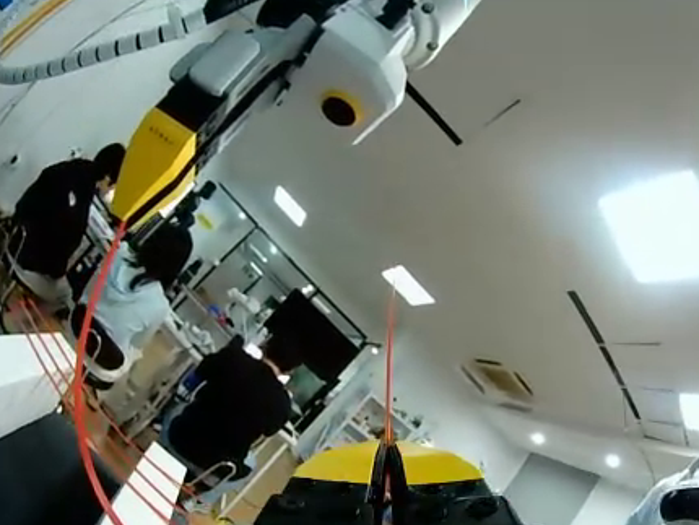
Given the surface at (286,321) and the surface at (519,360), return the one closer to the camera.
The surface at (286,321).
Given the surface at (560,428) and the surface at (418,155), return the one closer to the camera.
The surface at (418,155).
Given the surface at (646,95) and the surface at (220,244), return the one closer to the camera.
The surface at (646,95).
